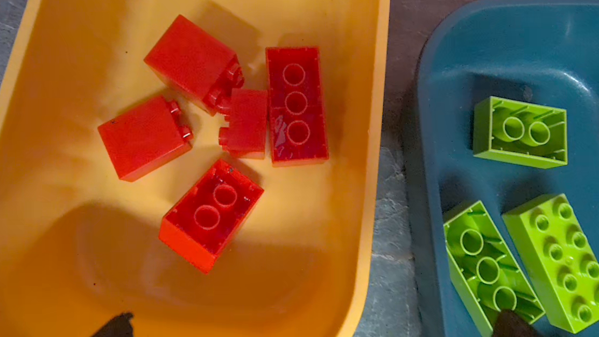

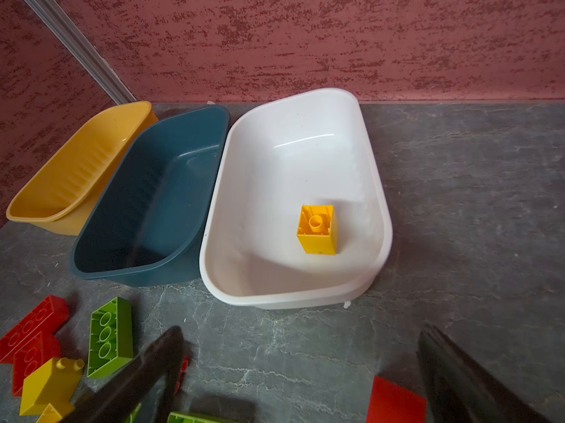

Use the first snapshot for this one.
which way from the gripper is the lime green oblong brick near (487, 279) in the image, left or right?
right
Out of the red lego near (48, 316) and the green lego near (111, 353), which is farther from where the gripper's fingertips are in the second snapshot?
the red lego
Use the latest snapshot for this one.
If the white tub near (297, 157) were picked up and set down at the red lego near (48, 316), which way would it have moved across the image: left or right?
left
